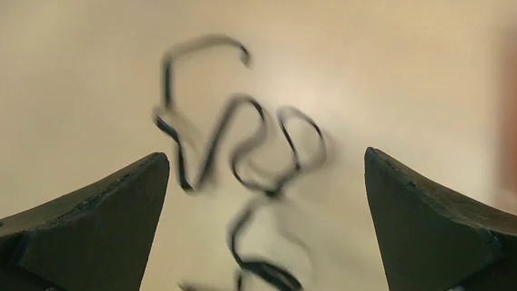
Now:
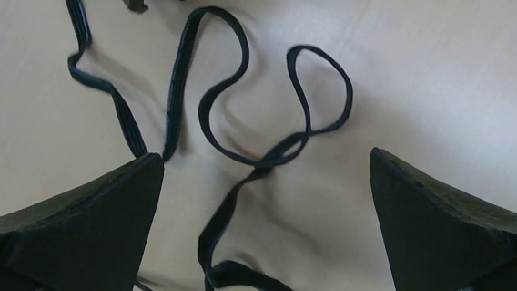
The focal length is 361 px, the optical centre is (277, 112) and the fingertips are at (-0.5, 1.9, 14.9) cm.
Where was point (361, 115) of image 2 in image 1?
[333, 152]
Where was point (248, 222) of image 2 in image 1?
[265, 236]
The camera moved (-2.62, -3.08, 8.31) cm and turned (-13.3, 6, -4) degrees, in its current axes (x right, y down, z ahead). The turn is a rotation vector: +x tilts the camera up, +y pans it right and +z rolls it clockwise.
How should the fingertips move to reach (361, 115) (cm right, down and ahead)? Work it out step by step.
Same point in image 1: (333, 152)
Lens distortion: small
Without the rotation = (333, 152) rotated by (13.3, -6, 4) degrees = (295, 70)
Shift in x = 295 − 361 = -66 px
Pixels from centre = 295 − 277 = 18 px
Depth = (focal length × move right − pixels from centre × move ahead) / shift = (361 × (-2.62) − 18 × 8.31) / (-66) = (-945.82 − 149.58) / (-66) = -1095.4 / (-66) = 16.6 cm
Right of the camera = (x − centre x) × depth / focal length = (361 − 277) × 16.6 / 361 = 3.9 cm
Down from the camera = (y − centre y) × depth / focal length = (115 − 112) × 16.6 / 361 = 0.1 cm
Offset = (right, down, depth) − fingertips = (3.9, 0.1, 16.6) − (-0.5, 1.9, 14.9) = (4.4, -1.8, 1.7) cm
Would closing now pinch that exact spot? no
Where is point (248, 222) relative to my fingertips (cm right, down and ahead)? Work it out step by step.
Same point in image 1: (265, 236)
Lens distortion: small
Without the rotation = (265, 236) rotated by (13.3, -6, 4) degrees = (223, 146)
Shift in y = 146 − 222 = -76 px
Pixels from centre = 146 − 112 = 34 px
Depth = (focal length × move down − pixels from centre × move ahead) / shift = (361 × (-3.08) − 34 × 8.31) / (-76) = (-1111.88 − 282.54) / (-76) = -1394.42 / (-76) = 18.3 cm
Right of the camera = (x − centre x) × depth / focal length = (248 − 277) × 18.3 / 361 = -1.5 cm
Down from the camera = (y − centre y) × depth / focal length = (222 − 112) × 18.3 / 361 = 5.6 cm
Offset = (right, down, depth) − fingertips = (-1.5, 5.6, 18.3) − (-0.5, 1.9, 14.9) = (-1.0, 3.7, 3.4) cm
Would closing now pinch that exact spot? no
